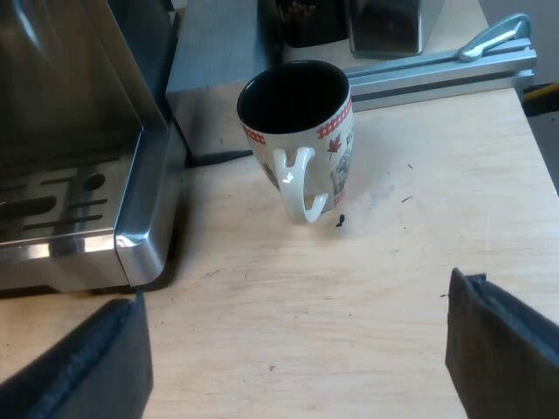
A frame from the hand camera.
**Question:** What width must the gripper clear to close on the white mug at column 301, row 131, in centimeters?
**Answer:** 7.8 centimeters.

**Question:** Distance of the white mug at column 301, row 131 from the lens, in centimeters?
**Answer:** 36.1 centimeters.

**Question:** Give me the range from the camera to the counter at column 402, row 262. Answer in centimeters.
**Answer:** 40.2 centimeters.

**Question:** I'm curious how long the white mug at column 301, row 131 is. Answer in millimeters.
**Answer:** 121 millimeters.

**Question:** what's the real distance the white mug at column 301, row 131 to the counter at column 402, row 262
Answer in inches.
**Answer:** 5.0 inches.

